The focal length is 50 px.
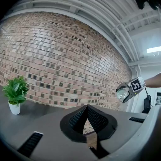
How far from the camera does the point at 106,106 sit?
878 mm

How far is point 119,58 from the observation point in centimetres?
107.9

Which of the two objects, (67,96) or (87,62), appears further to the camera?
(87,62)

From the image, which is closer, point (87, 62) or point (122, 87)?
point (122, 87)

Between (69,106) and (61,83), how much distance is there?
0.31 m

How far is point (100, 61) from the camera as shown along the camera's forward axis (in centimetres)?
78.1

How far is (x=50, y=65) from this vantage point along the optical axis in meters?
0.51

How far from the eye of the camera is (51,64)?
51.7 cm

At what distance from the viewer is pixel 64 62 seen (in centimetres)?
57.3

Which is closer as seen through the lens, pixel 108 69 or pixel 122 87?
pixel 122 87

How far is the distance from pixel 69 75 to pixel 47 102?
0.43 meters

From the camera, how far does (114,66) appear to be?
0.95m

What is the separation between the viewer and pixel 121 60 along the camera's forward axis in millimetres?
1139

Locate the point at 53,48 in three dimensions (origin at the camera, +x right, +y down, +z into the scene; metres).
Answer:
(-0.349, -0.395, 0.513)

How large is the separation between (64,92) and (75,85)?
0.526 ft

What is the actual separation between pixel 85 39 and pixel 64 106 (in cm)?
108.2

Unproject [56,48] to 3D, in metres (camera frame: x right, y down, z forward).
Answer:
(-0.320, -0.399, 0.525)
